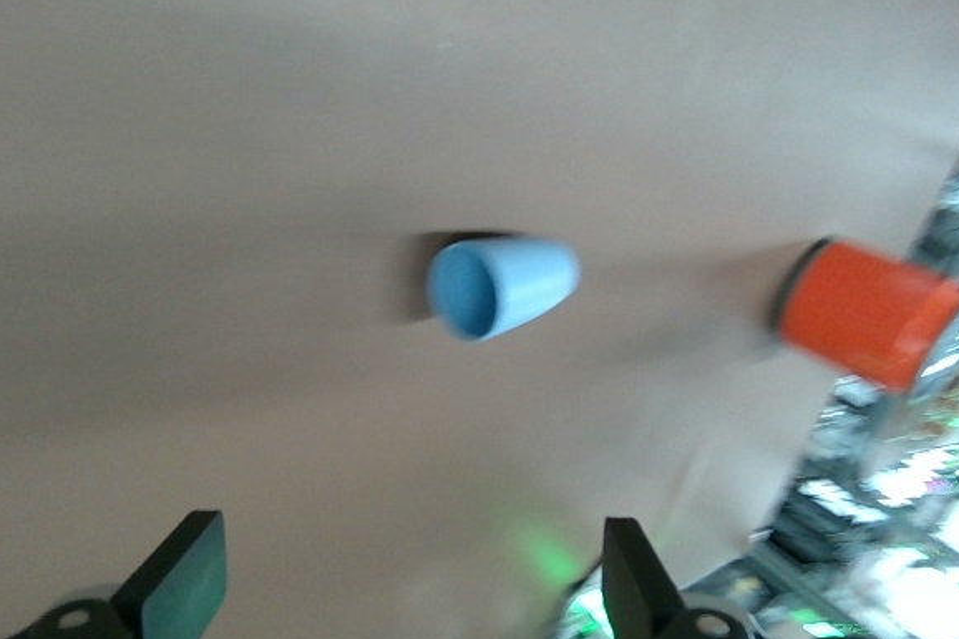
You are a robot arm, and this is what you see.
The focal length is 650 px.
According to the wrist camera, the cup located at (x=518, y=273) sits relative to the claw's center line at 0.061 m up.
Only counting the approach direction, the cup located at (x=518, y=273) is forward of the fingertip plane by 0.328 m.
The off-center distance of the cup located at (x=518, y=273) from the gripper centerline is 0.058 m right.
